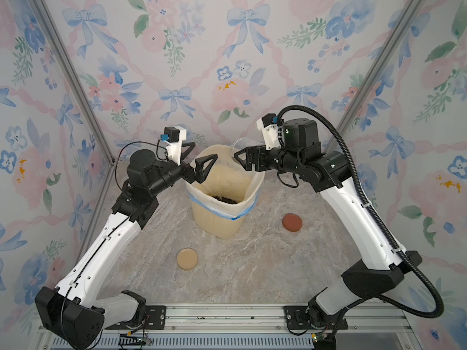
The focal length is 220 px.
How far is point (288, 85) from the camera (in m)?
0.946
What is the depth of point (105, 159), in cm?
122.8
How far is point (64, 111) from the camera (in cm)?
87.2
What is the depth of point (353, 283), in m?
0.477
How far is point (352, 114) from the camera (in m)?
1.009
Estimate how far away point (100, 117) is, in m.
1.059
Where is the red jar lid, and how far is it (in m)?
(293, 222), 0.978 m
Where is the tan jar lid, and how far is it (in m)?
(187, 259), 0.873 m
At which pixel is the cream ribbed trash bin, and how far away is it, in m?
(220, 227), 0.970 m
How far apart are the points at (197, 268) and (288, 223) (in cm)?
44.1
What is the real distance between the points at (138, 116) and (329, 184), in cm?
89.4
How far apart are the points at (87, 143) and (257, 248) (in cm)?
90.4
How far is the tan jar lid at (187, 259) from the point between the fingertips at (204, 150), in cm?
46.4
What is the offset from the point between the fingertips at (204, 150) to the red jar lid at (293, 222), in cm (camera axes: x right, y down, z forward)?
38.8, 26.9, 34.1
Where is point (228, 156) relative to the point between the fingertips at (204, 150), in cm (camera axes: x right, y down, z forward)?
7.6, 0.9, 6.8
